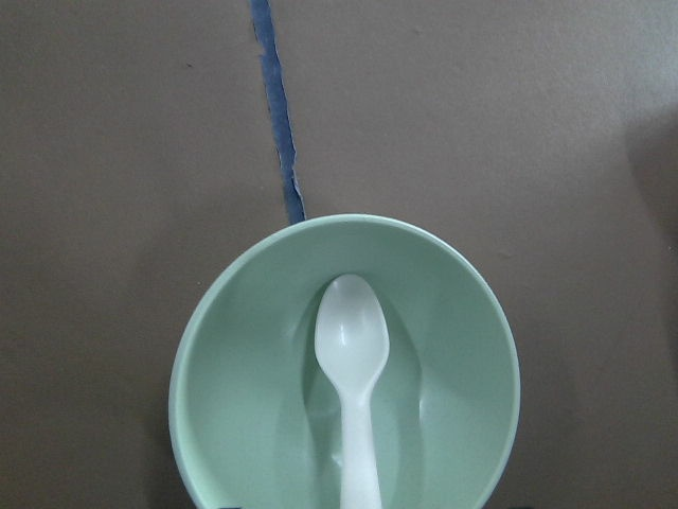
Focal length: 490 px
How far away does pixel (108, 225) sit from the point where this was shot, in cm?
21.9 centimetres
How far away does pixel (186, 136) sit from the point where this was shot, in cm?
22.8 centimetres
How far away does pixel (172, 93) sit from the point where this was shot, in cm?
22.8 centimetres
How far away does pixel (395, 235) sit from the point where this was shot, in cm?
19.4 centimetres
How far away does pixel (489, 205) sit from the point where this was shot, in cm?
26.2 centimetres
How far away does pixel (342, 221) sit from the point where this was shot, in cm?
18.3 centimetres
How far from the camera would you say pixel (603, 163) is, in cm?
27.9 centimetres
